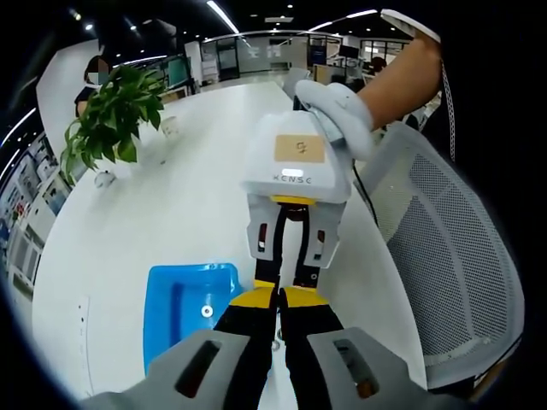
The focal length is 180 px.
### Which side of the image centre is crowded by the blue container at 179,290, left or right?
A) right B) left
B

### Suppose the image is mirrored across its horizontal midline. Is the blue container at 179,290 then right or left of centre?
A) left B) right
A

